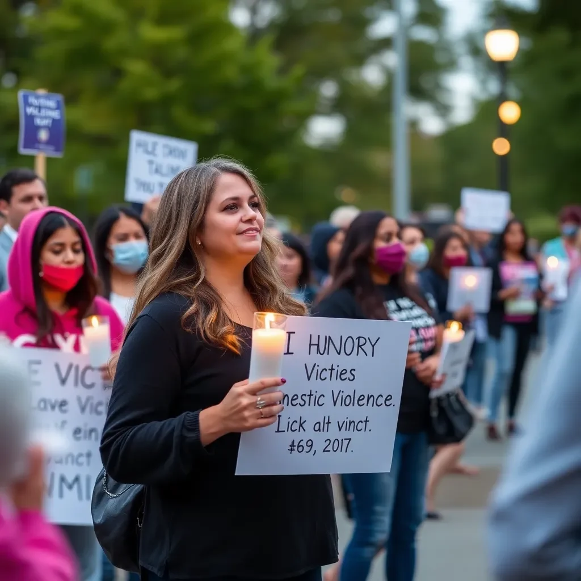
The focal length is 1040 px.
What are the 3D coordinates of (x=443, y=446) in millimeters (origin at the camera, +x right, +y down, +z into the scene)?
(1067, 1087, 7230)

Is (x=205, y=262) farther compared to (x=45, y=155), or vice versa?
(x=45, y=155)

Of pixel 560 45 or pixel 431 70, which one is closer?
pixel 560 45

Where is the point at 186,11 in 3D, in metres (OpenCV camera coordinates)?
(-2.46, -6.64, 24.69)

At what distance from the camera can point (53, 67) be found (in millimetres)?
26484

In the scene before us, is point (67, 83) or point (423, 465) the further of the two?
point (67, 83)

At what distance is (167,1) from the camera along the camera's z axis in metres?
24.3

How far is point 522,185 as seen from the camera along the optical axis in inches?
1399

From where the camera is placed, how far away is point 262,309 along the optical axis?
125 inches

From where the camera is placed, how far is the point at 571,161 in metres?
30.2

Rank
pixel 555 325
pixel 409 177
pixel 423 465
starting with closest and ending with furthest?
pixel 423 465
pixel 555 325
pixel 409 177

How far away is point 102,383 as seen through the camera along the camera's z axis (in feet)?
14.7

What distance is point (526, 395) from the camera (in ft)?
44.1

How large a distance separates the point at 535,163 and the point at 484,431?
21981mm

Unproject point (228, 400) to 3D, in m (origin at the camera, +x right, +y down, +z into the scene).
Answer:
(-0.15, 0.28, 2.61)

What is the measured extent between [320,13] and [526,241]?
28041 mm

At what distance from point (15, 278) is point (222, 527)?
2.06 m

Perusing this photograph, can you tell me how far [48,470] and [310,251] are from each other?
4.89 metres

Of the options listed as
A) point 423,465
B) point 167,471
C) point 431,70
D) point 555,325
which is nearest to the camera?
point 167,471

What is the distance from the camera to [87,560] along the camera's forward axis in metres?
4.32

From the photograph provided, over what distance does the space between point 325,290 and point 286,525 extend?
8.66 feet

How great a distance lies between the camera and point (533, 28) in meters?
28.6

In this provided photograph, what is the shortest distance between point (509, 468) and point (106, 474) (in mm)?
1868
